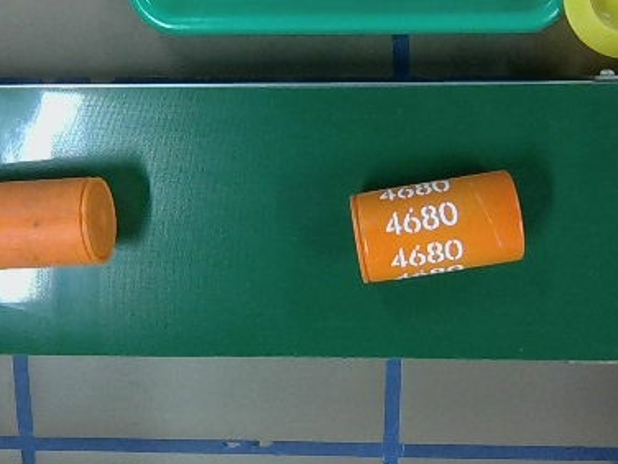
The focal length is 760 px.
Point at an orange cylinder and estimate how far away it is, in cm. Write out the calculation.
Position in the image: (456, 222)
Endpoints: (355, 240), (520, 213)
Apparent span = √((520 - 355)² + (240 - 213)²) = 167 px
Actual span ≈ 8.3 cm
Depth = focal length × actual span / apparent span = 760 × 8.3 / 167 = 37.8 cm
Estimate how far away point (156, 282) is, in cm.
42.2
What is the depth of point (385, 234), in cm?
37.7
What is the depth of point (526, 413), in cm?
49.9
